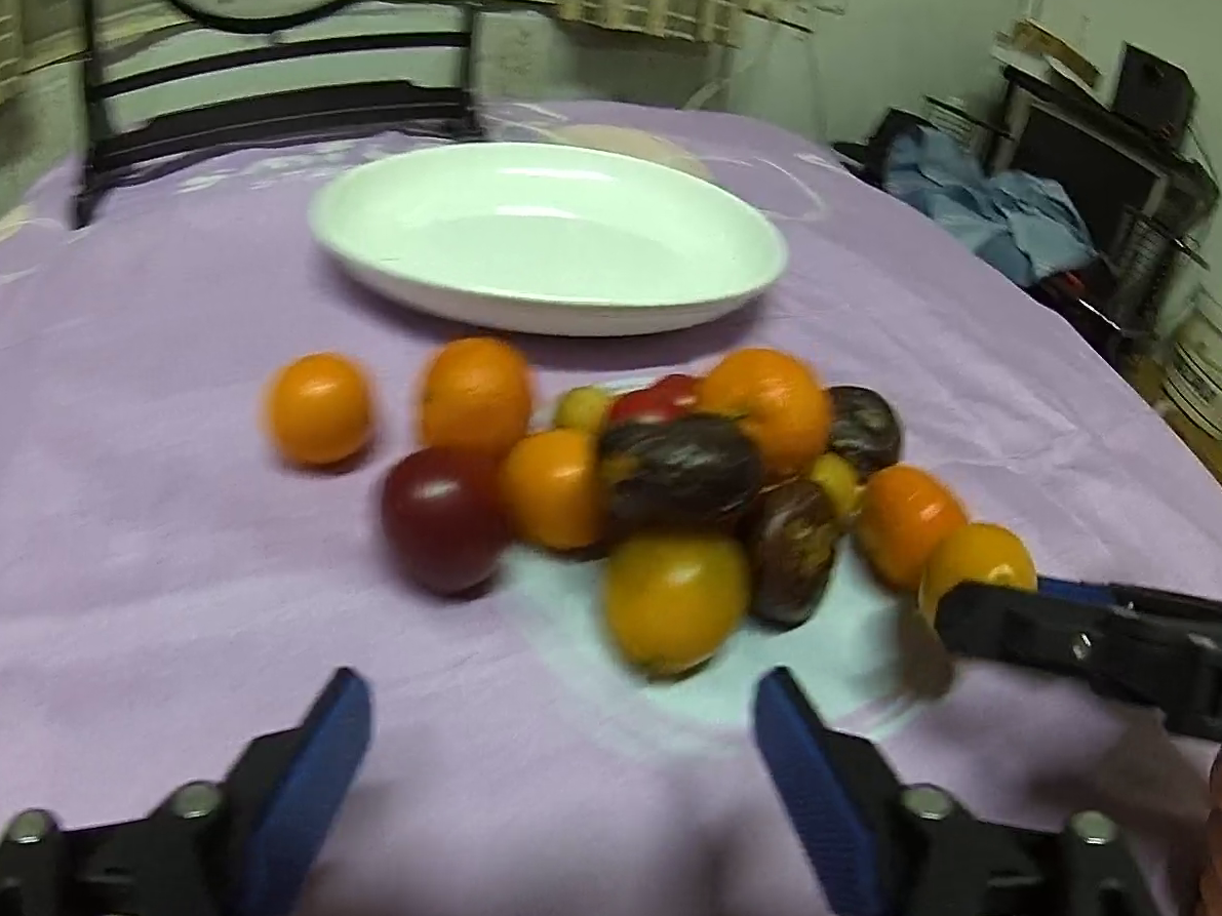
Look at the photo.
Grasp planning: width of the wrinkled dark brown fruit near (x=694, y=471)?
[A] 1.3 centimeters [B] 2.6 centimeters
B
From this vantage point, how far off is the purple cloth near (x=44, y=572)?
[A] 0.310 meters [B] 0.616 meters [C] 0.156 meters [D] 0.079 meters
C
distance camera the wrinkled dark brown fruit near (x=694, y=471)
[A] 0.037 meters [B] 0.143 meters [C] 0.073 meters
B
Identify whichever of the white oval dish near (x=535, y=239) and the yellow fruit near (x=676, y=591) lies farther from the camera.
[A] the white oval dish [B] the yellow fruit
A
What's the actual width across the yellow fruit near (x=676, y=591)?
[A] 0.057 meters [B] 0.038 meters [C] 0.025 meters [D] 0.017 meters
B
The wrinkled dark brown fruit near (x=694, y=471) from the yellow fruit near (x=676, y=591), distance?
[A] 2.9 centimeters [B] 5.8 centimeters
A
